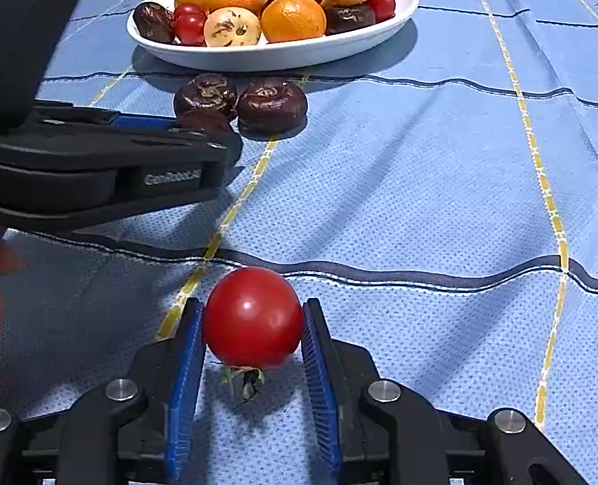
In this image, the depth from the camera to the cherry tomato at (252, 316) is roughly 0.111 m.
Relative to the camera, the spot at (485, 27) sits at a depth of 0.329 m.
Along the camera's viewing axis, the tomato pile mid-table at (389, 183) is 0.207 m out.
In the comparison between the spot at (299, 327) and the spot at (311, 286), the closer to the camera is the spot at (299, 327).
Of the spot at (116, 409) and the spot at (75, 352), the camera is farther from the spot at (75, 352).
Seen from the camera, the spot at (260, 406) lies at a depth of 0.139 m.
